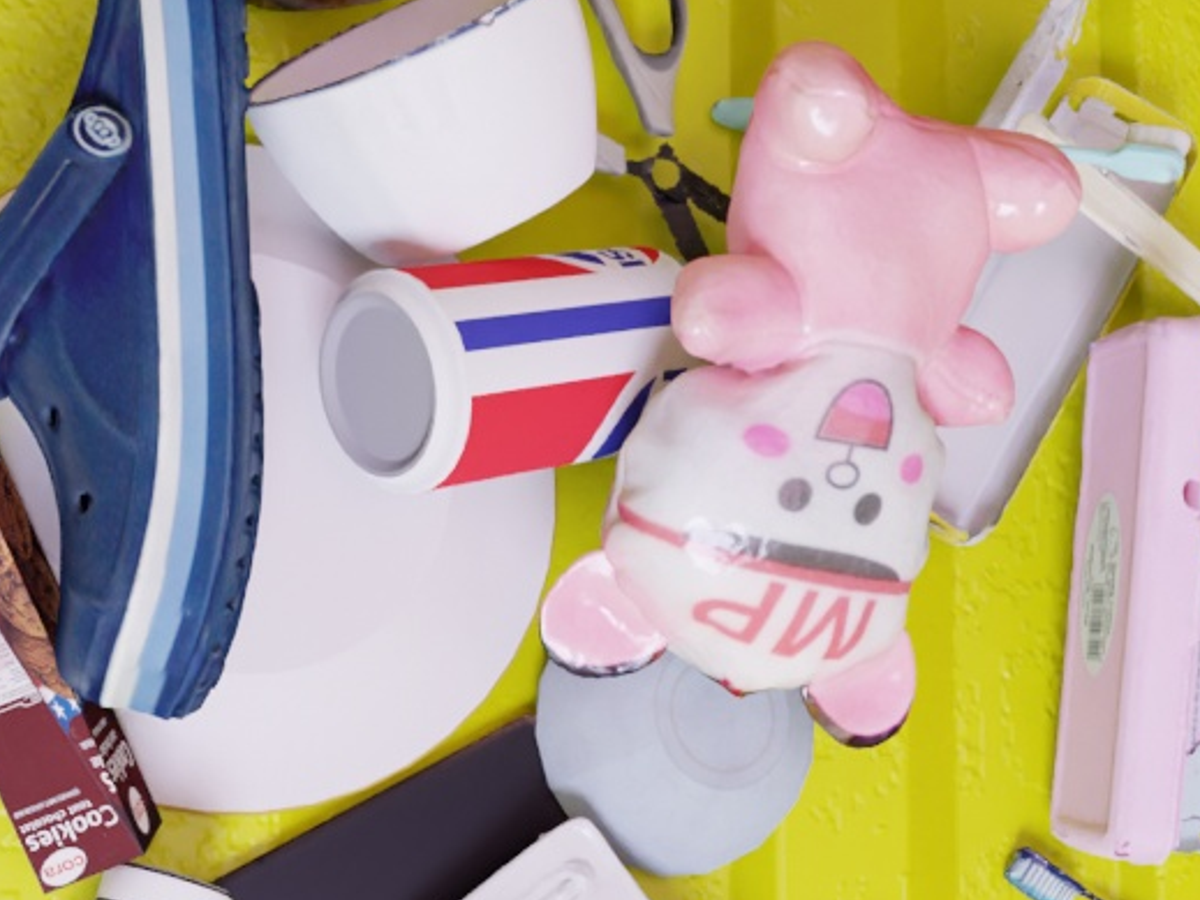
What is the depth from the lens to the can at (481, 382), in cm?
70.5
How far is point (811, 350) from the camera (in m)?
0.651
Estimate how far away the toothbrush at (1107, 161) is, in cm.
76.4
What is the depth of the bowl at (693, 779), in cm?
74.6
